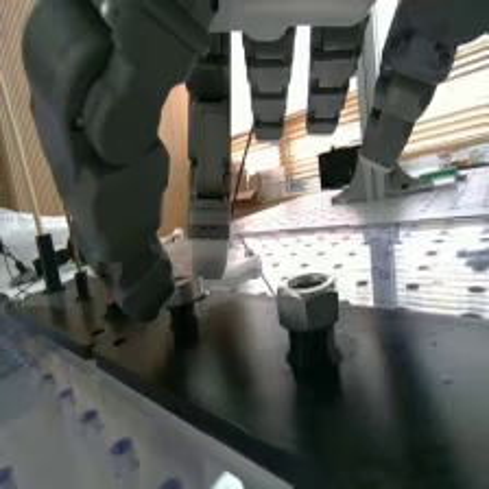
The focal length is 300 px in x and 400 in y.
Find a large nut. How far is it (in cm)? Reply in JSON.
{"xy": [308, 302], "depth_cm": 8.6}
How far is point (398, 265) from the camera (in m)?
0.174
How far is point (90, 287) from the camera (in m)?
0.253
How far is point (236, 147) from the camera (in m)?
3.560
